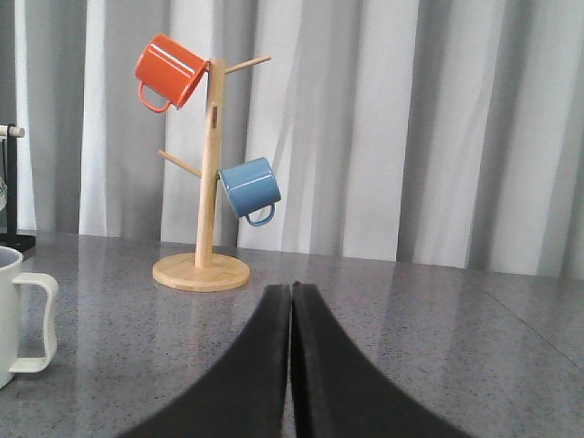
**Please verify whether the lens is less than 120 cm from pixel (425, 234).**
yes

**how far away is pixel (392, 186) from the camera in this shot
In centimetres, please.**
76

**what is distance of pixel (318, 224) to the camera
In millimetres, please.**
790

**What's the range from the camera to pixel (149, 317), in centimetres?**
48

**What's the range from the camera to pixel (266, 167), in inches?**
24

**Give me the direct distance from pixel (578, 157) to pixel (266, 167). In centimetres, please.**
54

